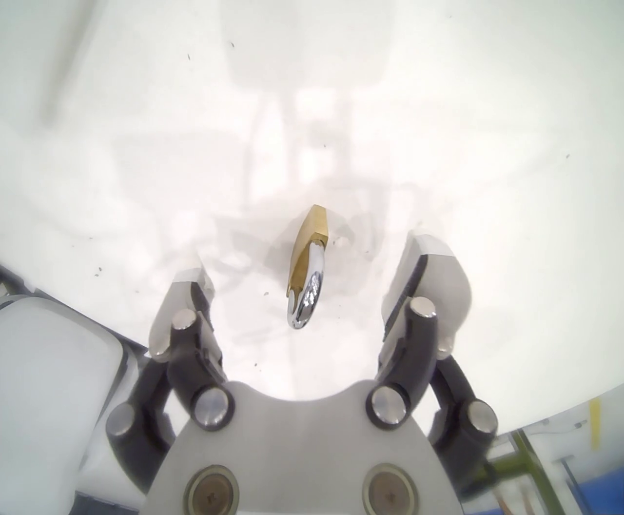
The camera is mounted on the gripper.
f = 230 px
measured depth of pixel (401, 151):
11.8 centimeters
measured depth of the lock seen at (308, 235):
11.7 centimeters
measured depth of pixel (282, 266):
15.9 centimeters
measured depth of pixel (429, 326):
7.2 centimeters
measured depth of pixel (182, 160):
12.3 centimeters
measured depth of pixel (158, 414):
6.7 centimeters
